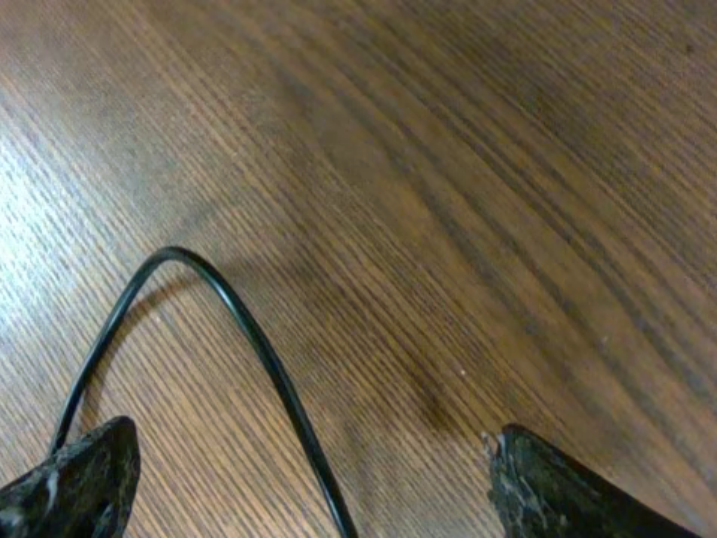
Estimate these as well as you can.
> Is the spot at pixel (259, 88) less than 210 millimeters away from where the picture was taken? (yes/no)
Yes
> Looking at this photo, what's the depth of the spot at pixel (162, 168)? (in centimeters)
14 centimeters
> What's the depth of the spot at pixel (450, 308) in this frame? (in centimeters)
12 centimeters
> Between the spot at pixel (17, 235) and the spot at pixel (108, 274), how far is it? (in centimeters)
3 centimeters
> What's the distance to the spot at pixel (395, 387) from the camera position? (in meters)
0.12 meters
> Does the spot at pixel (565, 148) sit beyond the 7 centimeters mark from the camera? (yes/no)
Yes
